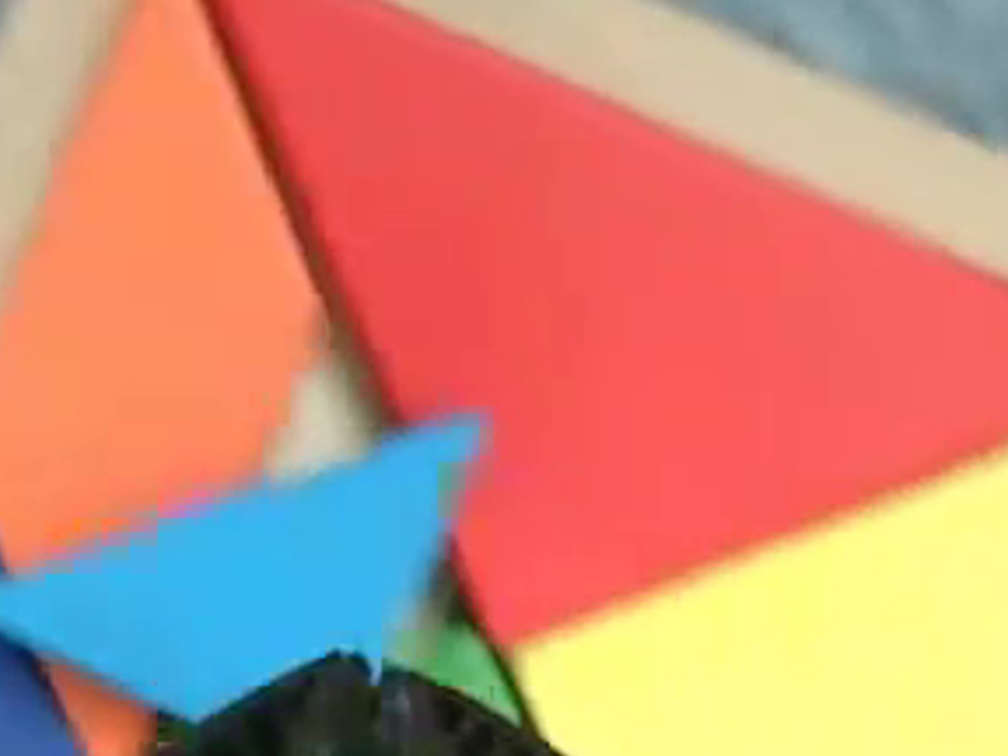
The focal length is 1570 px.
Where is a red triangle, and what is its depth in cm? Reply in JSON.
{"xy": [705, 355], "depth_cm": 14.2}
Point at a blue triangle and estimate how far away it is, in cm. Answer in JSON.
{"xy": [194, 607], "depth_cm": 14.2}
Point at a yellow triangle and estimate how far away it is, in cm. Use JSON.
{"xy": [838, 712], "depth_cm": 14.5}
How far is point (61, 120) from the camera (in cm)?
14.3
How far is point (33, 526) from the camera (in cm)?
14.3
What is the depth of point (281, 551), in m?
0.142
